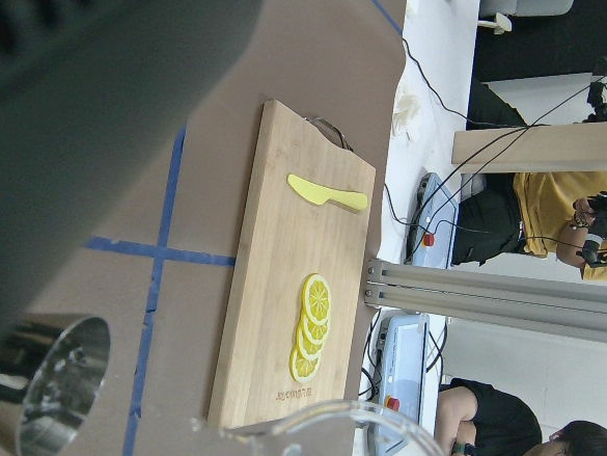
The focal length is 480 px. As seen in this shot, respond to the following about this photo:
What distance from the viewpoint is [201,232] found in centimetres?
44.0

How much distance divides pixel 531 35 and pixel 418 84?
1.569 m

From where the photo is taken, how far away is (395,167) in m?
1.021

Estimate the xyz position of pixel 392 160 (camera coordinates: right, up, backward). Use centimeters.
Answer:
(18.7, 14.1, -100.6)

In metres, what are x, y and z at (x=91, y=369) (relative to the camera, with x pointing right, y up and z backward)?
(-0.076, -0.051, -0.171)

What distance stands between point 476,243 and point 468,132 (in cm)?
36.4

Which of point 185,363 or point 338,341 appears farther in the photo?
point 338,341

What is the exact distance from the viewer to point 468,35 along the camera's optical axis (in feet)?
4.508

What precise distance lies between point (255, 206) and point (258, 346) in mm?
143

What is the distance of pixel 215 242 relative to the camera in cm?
45.6

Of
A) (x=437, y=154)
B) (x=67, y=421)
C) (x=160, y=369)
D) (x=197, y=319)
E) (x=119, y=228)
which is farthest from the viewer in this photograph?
(x=437, y=154)

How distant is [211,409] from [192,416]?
0.021m

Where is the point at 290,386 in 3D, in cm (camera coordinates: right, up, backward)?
(-1.5, -17.8, -53.7)

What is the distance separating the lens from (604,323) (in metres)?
0.534

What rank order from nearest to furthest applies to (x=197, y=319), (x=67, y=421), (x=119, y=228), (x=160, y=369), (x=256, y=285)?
(x=67, y=421) < (x=119, y=228) < (x=160, y=369) < (x=197, y=319) < (x=256, y=285)

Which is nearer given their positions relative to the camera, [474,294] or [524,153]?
[474,294]

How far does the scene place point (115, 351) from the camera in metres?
0.373

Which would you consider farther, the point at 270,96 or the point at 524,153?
the point at 524,153

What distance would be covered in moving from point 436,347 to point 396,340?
0.300 metres

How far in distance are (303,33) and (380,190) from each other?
0.271 metres

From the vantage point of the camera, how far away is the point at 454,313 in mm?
627

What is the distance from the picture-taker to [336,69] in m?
0.616

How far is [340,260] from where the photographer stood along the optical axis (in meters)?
0.615
